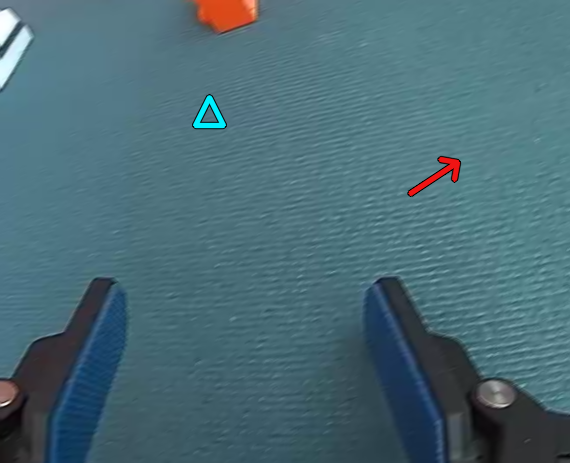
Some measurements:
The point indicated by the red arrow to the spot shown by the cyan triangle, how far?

approximately 9.9 cm

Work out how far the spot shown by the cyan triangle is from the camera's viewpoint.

approximately 20.1 cm

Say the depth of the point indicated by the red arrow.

approximately 15.0 cm

